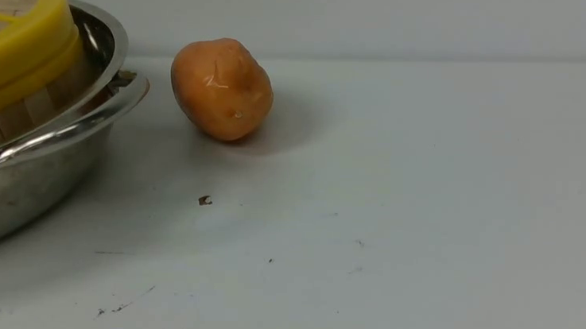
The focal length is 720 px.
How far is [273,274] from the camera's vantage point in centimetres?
37.1

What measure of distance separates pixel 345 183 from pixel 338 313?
111 millimetres

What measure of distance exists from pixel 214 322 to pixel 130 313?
4.4 centimetres

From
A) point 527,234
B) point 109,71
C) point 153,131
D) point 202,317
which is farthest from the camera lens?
point 153,131

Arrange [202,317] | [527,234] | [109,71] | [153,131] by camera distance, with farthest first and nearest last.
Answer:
[153,131] → [109,71] → [527,234] → [202,317]

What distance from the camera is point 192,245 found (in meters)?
0.397

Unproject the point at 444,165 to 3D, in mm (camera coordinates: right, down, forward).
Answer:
(94, 1, 443)

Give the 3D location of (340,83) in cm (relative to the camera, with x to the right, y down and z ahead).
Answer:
(3.6, -6.2, 55.2)

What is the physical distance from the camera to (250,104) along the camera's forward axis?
45.8cm

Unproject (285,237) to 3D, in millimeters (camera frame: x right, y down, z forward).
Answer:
(-4, 40, 397)

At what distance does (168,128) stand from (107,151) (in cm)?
4.5

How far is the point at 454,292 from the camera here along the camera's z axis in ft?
1.139

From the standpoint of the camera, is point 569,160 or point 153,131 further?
point 153,131

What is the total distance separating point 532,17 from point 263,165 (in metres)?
0.240

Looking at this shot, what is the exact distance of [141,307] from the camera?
358 mm

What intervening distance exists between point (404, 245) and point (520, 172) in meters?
0.101

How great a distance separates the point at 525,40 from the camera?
55.1cm

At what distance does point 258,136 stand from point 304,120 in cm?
3.7

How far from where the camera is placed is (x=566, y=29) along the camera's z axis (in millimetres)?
540

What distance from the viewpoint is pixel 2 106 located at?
1.225 ft

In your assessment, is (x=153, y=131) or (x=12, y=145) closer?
(x=12, y=145)

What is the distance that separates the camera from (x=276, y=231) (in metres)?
0.402

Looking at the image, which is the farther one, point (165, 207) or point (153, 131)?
point (153, 131)
